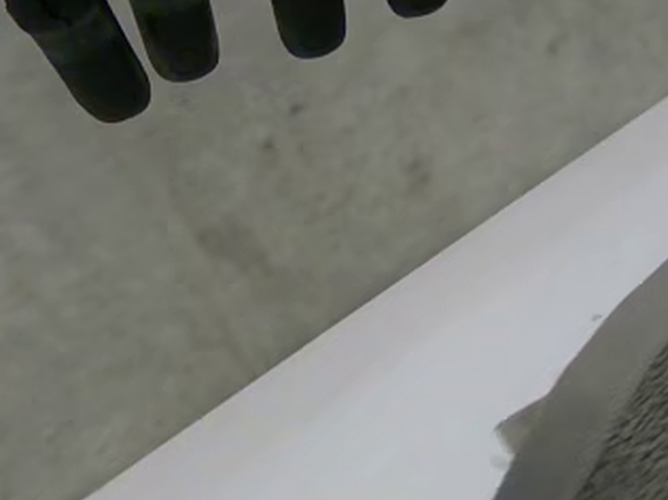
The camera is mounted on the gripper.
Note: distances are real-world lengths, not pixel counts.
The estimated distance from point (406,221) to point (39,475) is 35.7 centimetres.
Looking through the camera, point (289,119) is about 70.3 centimetres away.
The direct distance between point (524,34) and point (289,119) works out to 26.2 centimetres.
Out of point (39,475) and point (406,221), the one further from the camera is point (406,221).
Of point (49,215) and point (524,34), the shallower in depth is point (49,215).
